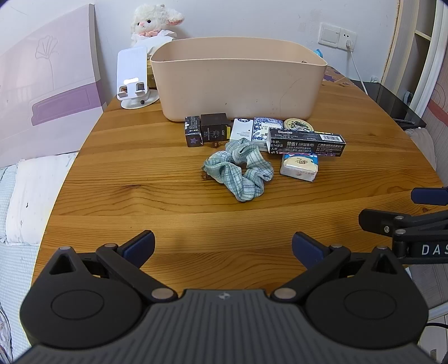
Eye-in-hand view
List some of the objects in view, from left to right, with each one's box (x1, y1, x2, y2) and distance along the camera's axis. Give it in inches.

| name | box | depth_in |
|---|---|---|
| white phone stand | [117, 47, 159, 109] | 14.3 |
| white plush sheep | [131, 4, 184, 45] | 16.9 |
| beige plastic bin | [150, 37, 327, 121] | 10.9 |
| small black box | [185, 116, 203, 147] | 11.7 |
| small black box | [200, 113, 230, 142] | 11.8 |
| blue and white box | [230, 118, 254, 141] | 12.5 |
| blue and white box | [252, 117, 283, 152] | 12.3 |
| small black box | [267, 128, 346, 157] | 10.1 |
| small wrapped soap bar | [280, 154, 318, 182] | 10.0 |
| white wall socket | [318, 23, 357, 51] | 22.2 |

